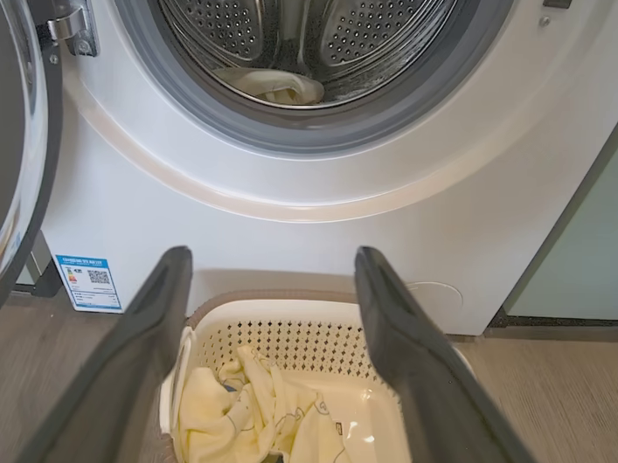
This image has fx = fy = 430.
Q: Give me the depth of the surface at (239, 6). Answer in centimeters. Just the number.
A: 38.5
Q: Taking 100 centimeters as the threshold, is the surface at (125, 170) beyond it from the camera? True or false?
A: false
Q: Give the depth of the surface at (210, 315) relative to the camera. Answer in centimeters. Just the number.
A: 50.2
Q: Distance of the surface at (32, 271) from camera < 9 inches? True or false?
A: false
